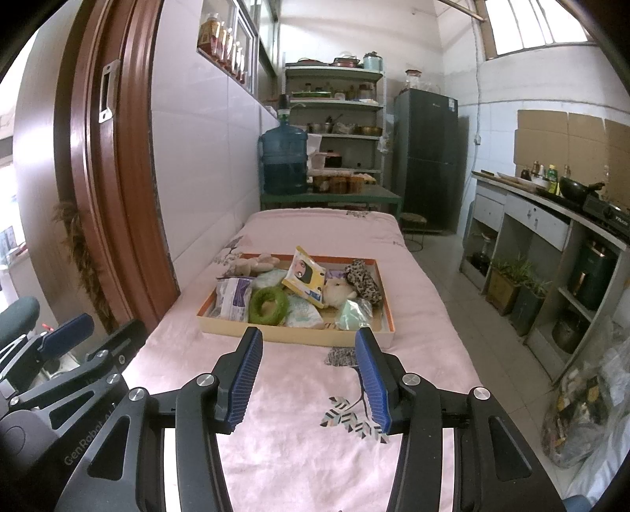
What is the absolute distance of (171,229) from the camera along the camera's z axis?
0.423 meters

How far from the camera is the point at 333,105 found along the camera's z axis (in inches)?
79.60

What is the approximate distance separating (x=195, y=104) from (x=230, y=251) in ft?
1.331

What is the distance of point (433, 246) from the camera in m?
2.065

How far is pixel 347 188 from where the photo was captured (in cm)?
133.0

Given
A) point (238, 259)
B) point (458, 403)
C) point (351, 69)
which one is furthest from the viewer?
point (351, 69)

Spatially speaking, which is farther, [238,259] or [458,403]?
[238,259]

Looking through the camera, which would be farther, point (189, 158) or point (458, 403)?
point (189, 158)

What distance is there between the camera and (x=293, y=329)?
33.0cm

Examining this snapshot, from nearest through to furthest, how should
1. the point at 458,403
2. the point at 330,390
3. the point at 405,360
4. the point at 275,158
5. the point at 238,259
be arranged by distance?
the point at 458,403 < the point at 330,390 < the point at 405,360 < the point at 238,259 < the point at 275,158

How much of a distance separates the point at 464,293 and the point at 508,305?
1.136ft

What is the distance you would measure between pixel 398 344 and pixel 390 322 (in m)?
0.037

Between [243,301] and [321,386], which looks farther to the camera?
[243,301]

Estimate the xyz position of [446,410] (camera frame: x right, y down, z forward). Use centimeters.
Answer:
(4.5, 4.7, 6.1)

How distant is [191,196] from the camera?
0.500 meters

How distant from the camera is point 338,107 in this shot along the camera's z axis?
81.99 inches

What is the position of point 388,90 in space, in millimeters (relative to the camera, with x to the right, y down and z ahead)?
(838, -1946, 2027)

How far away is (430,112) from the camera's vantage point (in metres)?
1.737

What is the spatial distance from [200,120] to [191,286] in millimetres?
414

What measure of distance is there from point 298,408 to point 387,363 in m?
0.209

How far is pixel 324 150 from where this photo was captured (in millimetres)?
2311

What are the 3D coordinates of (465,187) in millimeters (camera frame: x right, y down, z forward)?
(1642, -874, 2101)

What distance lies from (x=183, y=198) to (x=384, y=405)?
1.749 feet
